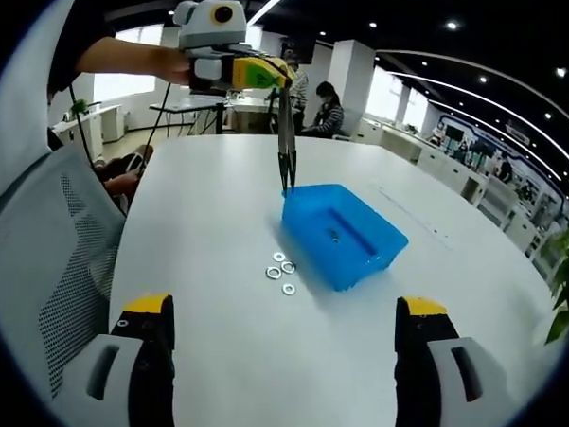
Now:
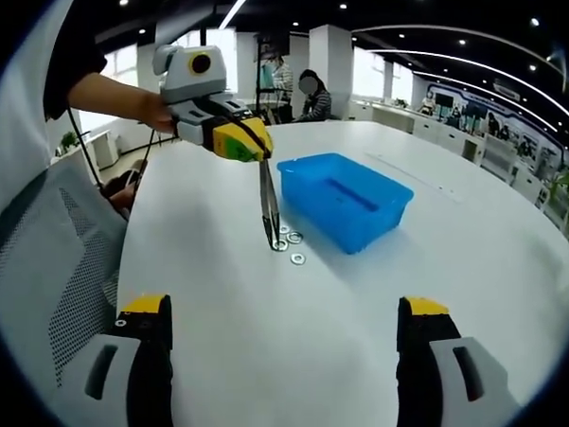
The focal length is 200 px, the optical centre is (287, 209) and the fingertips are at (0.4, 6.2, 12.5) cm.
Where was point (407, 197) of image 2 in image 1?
[402, 244]
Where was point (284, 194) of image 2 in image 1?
[283, 222]
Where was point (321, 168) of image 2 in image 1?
[323, 197]
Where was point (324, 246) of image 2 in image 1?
[314, 280]
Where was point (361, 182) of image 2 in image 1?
[360, 219]
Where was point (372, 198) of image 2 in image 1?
[368, 236]
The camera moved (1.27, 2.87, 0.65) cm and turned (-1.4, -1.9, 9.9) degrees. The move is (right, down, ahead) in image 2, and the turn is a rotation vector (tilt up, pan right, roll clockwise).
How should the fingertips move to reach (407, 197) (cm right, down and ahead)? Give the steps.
Match in image 1: (402, 244)
Lens distortion: too large to triangulate
Depth ≈ 21.9 cm
Right of the camera ≈ 15.1 cm
Down from the camera ≈ -1.5 cm
Offset = (right, down, depth) - fingertips = (15.1, -1.5, 21.9) - (0.4, 6.2, 12.5) = (14.7, -7.7, 9.4) cm
Between the fingers? no
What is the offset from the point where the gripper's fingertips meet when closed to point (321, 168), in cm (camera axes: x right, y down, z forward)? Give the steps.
Match in image 1: (323, 197)
Lens distortion: too large to triangulate
Depth ≈ 33.8 cm
Right of the camera ≈ 5.9 cm
Down from the camera ≈ -7.2 cm
Offset = (right, down, depth) - fingertips = (5.9, -7.2, 33.8) - (0.4, 6.2, 12.5) = (5.5, -13.4, 21.3) cm
Between the fingers? no
